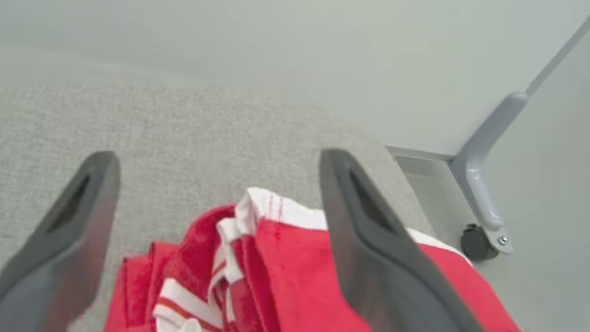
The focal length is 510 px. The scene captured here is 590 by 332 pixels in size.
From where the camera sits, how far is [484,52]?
824 mm

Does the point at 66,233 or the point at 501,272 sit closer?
the point at 66,233

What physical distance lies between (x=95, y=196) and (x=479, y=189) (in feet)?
3.120

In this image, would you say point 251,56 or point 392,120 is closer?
point 251,56

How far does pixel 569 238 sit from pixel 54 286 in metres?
1.303

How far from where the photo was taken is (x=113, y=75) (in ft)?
1.154

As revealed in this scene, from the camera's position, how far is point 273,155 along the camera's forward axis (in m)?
0.365

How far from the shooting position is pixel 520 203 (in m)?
1.214

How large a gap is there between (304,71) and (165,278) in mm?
594

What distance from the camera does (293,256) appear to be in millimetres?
196

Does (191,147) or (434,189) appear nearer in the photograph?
(191,147)

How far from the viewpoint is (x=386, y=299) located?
0.265 ft

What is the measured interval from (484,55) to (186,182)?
2.150 feet

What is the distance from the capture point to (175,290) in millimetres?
223

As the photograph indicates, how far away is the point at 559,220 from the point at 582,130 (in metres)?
0.441

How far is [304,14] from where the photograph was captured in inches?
27.92

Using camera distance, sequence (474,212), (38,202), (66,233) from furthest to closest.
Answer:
(474,212) → (38,202) → (66,233)

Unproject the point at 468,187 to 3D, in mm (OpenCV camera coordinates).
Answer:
(300, 35, 975)

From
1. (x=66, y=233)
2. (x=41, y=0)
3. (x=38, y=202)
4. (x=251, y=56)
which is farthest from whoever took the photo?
(x=251, y=56)

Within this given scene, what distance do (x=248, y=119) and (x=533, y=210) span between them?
3.322 ft

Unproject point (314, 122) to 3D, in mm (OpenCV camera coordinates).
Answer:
(15, -35, 417)

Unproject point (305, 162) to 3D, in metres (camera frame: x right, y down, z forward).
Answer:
(0.007, -0.003, 0.377)

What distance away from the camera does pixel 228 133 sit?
1.178ft
